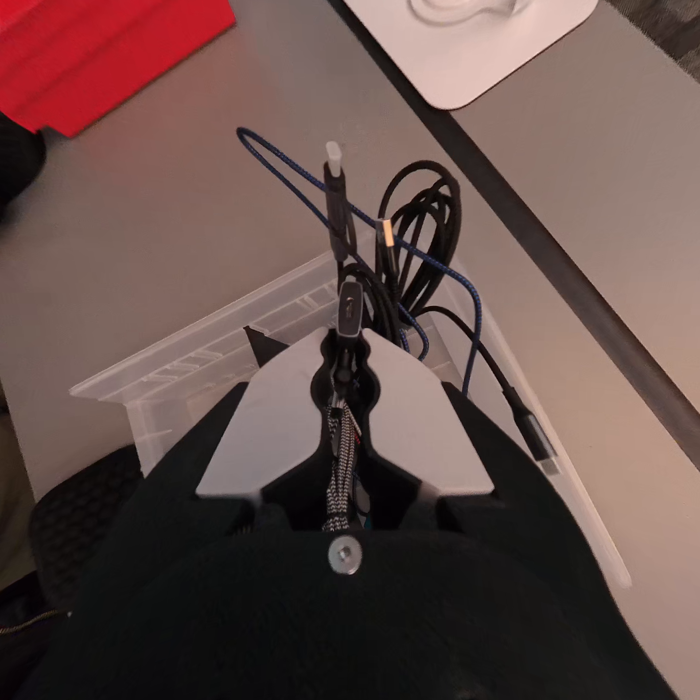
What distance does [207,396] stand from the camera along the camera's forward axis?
304mm

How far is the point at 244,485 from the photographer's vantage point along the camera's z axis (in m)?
0.07

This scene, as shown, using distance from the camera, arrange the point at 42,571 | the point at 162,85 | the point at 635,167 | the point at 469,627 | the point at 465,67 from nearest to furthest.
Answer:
1. the point at 469,627
2. the point at 635,167
3. the point at 465,67
4. the point at 42,571
5. the point at 162,85

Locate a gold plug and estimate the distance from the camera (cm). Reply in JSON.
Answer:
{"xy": [386, 233], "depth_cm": 14.7}

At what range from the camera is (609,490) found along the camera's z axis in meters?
0.22

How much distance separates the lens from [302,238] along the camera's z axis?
30.1 centimetres

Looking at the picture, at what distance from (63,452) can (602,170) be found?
608 millimetres

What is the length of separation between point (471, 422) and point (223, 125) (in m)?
0.42

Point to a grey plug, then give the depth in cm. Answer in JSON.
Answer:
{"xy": [537, 441], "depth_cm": 14.3}

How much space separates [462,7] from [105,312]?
1.604ft

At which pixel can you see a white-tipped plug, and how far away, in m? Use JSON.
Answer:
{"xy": [333, 155], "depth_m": 0.112}

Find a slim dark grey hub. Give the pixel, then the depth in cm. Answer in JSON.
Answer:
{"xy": [348, 312], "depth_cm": 11.3}

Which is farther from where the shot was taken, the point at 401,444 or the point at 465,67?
the point at 465,67

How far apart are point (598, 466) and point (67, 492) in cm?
49.3

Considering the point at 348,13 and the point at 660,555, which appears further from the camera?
the point at 348,13

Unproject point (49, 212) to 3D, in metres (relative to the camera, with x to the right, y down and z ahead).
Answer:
(-0.394, -0.180, 0.384)

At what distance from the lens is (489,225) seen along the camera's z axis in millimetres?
261

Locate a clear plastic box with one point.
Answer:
[212, 360]

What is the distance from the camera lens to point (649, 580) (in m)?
0.21

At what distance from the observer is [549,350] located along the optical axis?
0.788 feet

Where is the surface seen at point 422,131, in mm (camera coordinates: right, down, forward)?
(70, -212, 284)

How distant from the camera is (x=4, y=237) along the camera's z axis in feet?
1.30
